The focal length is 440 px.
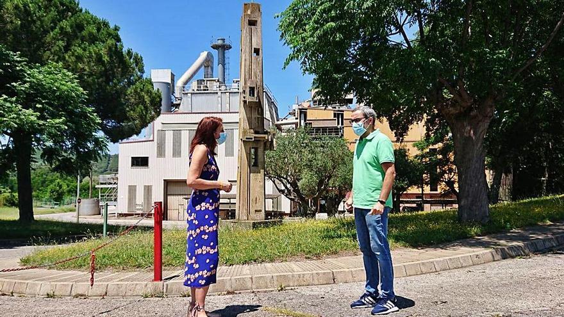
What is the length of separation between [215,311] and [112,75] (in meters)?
18.8

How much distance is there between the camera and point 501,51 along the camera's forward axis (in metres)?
9.19

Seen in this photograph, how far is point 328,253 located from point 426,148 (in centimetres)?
2382

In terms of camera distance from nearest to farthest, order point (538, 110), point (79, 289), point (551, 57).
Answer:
1. point (79, 289)
2. point (551, 57)
3. point (538, 110)

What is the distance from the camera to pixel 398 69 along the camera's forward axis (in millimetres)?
8859

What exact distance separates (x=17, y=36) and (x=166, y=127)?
21.0 meters

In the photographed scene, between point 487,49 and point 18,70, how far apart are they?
14371 millimetres

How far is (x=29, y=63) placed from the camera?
1623cm

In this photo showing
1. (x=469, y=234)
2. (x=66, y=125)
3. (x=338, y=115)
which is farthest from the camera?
(x=338, y=115)

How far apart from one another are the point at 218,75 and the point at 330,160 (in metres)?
33.3

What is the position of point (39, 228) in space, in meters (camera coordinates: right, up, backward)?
(-9.36, -2.72, -16.94)

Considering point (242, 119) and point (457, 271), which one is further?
point (242, 119)

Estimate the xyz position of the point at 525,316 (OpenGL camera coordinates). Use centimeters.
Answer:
(225, -147, -407)

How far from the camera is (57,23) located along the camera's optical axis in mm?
18922

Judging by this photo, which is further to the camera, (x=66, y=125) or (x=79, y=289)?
(x=66, y=125)

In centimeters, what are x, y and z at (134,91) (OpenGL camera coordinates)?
(-772, 348, -2294)

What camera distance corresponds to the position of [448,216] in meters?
12.6

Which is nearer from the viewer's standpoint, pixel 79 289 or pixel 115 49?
pixel 79 289

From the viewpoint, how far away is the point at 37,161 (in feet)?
63.0

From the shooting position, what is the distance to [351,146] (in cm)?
3747

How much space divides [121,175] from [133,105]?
58.0 ft

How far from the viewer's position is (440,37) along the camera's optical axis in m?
9.80

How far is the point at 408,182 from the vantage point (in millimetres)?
25484
